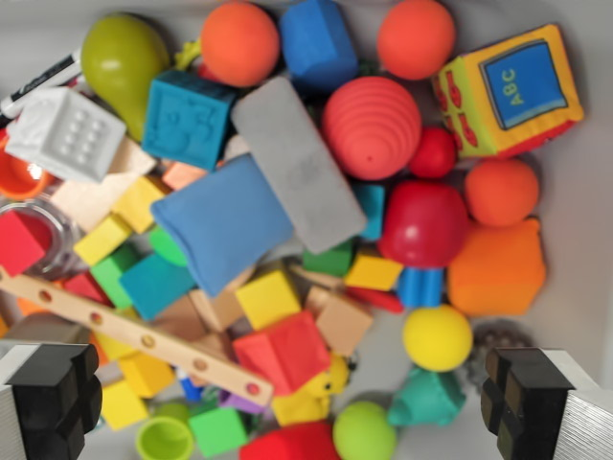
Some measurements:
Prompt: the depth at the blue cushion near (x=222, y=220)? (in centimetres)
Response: 37.3 centimetres

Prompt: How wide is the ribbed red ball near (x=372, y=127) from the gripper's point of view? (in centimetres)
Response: 6.8 centimetres

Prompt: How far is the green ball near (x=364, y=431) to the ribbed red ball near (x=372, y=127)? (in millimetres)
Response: 266 millimetres

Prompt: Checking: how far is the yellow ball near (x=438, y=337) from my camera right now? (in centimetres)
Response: 42.2 centimetres

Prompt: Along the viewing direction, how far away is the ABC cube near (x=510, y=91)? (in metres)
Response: 0.349 metres

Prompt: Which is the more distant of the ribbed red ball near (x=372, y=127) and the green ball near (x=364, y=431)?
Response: the green ball

